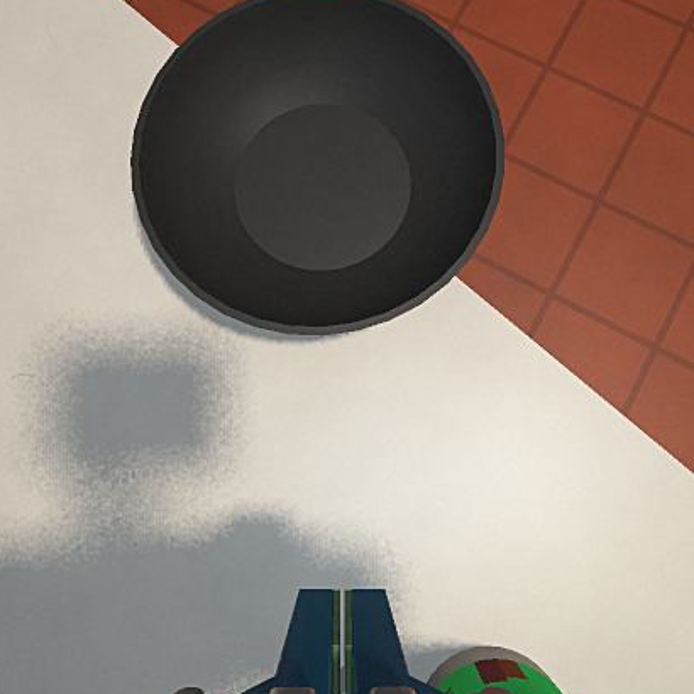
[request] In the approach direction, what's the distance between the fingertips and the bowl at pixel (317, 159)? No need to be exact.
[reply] 14 cm.
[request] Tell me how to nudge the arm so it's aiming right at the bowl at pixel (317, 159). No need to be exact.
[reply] Left by 1 cm, then up by 11 cm.
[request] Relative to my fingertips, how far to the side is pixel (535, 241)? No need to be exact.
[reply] Right by 8 cm.
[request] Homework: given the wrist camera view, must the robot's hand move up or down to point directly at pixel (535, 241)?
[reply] Up.
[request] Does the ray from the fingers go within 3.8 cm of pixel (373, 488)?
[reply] Yes.
